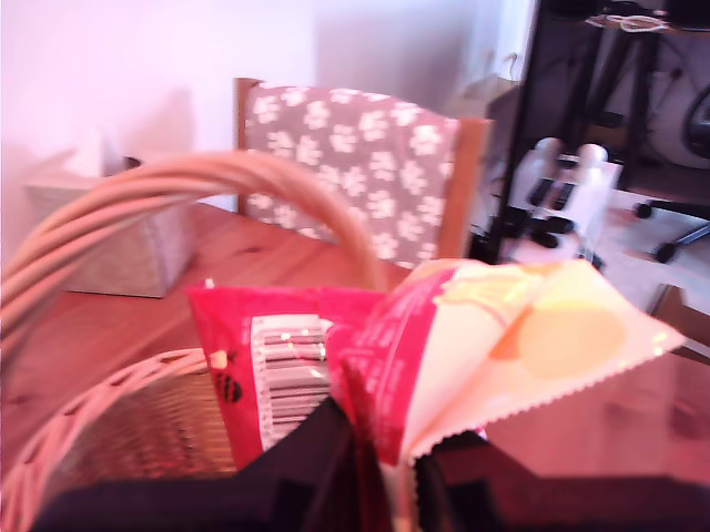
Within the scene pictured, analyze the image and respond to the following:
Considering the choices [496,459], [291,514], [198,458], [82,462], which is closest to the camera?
[291,514]

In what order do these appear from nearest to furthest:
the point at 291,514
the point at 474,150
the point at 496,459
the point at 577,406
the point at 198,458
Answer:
the point at 291,514 < the point at 496,459 < the point at 198,458 < the point at 577,406 < the point at 474,150

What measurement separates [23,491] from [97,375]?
0.23m

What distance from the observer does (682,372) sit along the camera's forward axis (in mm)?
456

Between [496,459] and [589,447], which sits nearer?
[496,459]

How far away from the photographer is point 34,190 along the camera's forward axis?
46.2cm

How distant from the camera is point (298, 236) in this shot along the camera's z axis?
0.64 meters

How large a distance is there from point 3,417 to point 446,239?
477mm

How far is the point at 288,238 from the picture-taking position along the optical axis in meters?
0.64

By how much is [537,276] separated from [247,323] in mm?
69

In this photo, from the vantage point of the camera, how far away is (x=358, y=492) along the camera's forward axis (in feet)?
0.32

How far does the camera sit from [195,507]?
0.05 metres

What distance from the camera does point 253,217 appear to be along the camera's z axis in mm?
687

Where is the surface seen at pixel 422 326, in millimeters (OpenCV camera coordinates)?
(12, 11, 98)

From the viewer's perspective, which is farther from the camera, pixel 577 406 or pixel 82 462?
pixel 577 406

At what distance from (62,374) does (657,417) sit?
49.9cm

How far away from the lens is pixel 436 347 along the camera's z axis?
0.313 ft

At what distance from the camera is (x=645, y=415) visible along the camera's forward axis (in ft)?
1.35

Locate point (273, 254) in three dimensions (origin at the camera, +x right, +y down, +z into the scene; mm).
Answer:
(-108, -21, 606)

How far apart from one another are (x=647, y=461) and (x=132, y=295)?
491 millimetres

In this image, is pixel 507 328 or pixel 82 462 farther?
pixel 82 462

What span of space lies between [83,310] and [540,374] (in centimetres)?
52.2

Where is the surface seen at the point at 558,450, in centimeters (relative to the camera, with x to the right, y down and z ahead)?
(14.8, 13.5, 38.1)
